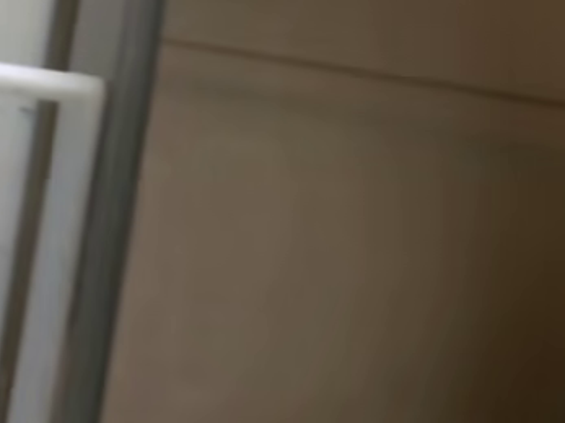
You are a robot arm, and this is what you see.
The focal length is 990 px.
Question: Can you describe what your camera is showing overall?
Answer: I see a blurry close-up that is mostly a plain brown surface, darker toward the right, with a thin dark line running across its upper part. On the left there is a grey strip running from top to bottom, and beside it a white bar with a rounded corner. I can't tell for sure what these belong to.

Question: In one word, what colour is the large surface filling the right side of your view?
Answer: Brown

Question: Compute the depth of the spot at pixel [365, 371] in camera coordinates. No need to be exact.
Answer: 27 cm.

Question: From the camera, how far is the point near [389, 251]? No need to be exact.
Answer: 26 cm.

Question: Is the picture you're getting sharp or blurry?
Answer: It is blurry, with soft edges and little fine detail.

Question: Which object has the greater depth, the spot at pixel [334, 275] or the spot at pixel [21, 139]?
Answer: The spot at pixel [334, 275].

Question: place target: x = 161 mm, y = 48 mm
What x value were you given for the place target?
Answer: 161 mm

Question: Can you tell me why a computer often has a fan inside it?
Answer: The fan moves air over hot parts such as the processor to keep them from overheating.

